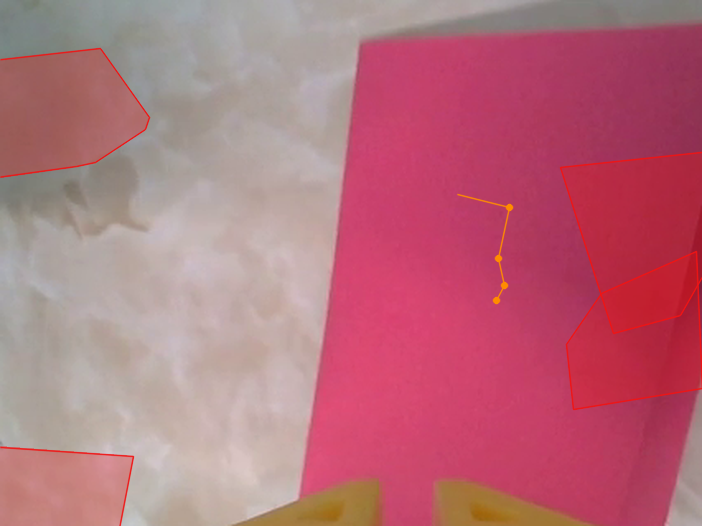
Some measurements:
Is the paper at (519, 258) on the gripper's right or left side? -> Right.
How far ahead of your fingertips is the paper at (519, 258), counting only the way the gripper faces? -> 0.067 m.
